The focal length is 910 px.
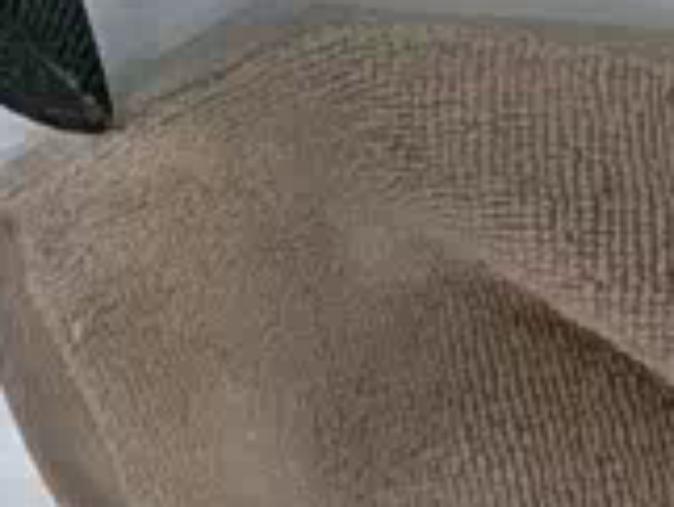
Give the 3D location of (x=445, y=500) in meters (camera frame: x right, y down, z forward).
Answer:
(0.022, 0.050, 0.180)

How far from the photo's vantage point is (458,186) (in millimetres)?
178

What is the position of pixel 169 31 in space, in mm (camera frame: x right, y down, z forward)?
(-34, -46, 202)

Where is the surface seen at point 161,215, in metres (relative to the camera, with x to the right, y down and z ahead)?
(-0.036, -0.008, 0.200)

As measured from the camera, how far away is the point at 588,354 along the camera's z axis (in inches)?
7.01

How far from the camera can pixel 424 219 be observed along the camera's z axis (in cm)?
18.4

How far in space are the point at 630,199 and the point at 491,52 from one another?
3.8 cm

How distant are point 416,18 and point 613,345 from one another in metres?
0.07

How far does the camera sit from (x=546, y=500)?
0.564 ft

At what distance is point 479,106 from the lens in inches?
6.88

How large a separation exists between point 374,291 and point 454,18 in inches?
2.26

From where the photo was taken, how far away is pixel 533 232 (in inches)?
6.78

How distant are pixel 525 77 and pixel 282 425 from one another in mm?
88

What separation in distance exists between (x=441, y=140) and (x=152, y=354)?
78 millimetres

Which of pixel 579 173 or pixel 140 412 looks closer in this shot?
pixel 579 173

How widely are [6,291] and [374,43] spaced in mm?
102

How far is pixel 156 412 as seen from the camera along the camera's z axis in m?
0.20

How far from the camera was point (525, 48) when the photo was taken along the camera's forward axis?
6.75 inches

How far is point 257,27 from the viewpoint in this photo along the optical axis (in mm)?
193

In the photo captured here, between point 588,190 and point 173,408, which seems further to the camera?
point 173,408

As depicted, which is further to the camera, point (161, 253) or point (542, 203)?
point (161, 253)
